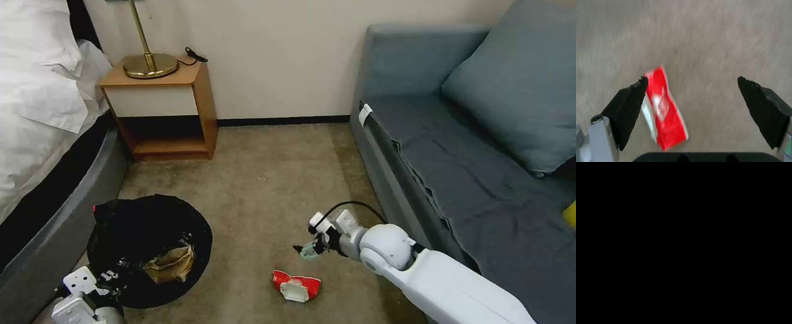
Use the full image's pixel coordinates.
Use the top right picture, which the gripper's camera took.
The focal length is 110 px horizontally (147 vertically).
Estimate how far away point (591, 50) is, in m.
0.320
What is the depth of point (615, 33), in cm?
34.1
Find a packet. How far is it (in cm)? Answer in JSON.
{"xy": [664, 110], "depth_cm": 27.4}
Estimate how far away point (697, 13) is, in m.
0.398
